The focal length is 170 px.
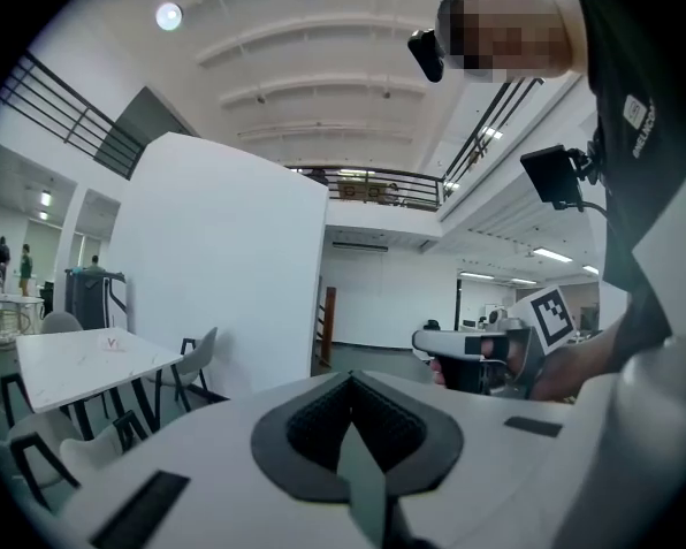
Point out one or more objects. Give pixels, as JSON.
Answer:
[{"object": "tabletop", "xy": [78, 359]}]

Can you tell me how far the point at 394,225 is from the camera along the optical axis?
2.831m

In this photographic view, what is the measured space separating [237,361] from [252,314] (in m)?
0.450

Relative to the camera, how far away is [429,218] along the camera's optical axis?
9.067ft

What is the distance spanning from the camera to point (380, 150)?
484.6cm

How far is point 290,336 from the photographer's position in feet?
4.163

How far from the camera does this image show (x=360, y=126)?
13.439ft

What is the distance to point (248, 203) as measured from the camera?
1.418 meters

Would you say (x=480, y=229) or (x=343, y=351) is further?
(x=343, y=351)

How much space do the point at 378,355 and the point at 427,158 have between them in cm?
491.5

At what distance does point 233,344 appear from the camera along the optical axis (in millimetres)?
1259

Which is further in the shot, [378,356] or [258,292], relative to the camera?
[378,356]

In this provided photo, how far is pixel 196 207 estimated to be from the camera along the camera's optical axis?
4.784 ft

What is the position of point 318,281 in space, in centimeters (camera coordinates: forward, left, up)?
(134.6, 19.4, -5.4)

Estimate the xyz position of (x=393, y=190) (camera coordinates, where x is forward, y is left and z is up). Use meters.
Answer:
(3.163, -0.975, 1.658)

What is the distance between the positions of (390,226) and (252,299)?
240.2cm

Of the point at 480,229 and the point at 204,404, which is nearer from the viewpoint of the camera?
the point at 204,404

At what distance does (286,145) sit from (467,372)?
6.928 metres
